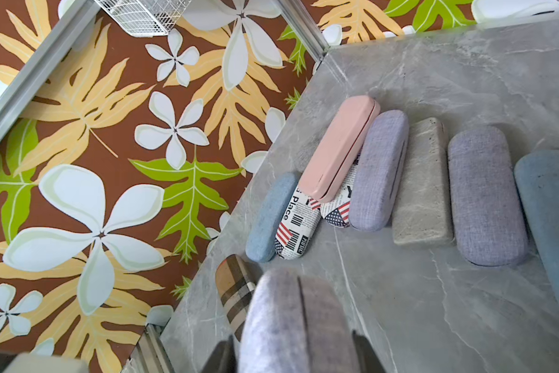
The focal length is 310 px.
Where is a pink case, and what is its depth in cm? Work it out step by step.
Position in the image: (338, 149)
Edges: (311, 197), (368, 96)
Size in pixels = sqrt((368 - 311)^2 + (197 - 96)^2) = 116 px
Real size: about 16.0 cm
Depth = focal length * real size / size in pixels = 310 * 16.0 / 116 = 42.8 cm
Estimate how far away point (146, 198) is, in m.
0.621
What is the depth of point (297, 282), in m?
0.086
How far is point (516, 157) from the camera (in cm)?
35.8
